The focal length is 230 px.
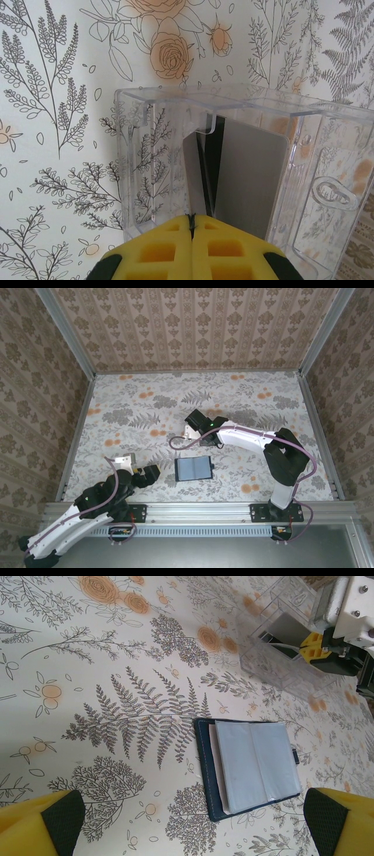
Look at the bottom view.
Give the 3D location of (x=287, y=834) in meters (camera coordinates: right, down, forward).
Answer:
(0.120, 0.143, 0.274)

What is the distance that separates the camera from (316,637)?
0.275 m

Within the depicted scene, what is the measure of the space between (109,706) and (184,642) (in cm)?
13.3

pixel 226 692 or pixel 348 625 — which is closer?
pixel 348 625

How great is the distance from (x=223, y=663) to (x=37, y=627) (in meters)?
0.214

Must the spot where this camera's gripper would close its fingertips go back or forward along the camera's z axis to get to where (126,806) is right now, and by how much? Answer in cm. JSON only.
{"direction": "forward", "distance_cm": 8.3}

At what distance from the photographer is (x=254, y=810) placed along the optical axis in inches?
10.01

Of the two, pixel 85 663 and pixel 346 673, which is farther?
pixel 346 673

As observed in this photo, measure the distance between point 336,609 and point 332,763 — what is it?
0.309m

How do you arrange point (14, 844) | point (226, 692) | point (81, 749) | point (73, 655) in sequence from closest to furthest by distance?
point (14, 844) < point (81, 749) < point (73, 655) < point (226, 692)

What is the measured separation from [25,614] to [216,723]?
0.196 m

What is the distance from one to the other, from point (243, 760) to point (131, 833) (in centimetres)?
13.7

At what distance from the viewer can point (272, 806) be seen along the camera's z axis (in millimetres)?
274

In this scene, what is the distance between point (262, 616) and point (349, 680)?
0.378 metres

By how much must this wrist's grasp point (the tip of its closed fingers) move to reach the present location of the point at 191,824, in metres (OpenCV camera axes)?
(0.001, 0.063, 0.110)

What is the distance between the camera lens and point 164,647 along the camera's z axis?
0.257 meters

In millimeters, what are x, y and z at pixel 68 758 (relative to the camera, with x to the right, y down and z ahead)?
(-88, 31, 165)

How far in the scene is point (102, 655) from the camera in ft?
0.685

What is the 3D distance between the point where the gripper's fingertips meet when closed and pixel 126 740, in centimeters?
11.7

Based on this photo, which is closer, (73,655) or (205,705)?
(73,655)

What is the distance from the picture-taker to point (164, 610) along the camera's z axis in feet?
0.913

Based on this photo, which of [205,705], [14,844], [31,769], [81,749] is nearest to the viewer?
[14,844]

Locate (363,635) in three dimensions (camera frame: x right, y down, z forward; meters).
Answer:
(0.139, -0.065, 0.180)

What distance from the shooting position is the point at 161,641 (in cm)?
25.8

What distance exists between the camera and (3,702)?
0.153 meters

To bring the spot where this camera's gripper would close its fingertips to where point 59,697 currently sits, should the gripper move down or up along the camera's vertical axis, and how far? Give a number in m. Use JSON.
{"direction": "up", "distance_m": 0.049}

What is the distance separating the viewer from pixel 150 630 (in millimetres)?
254
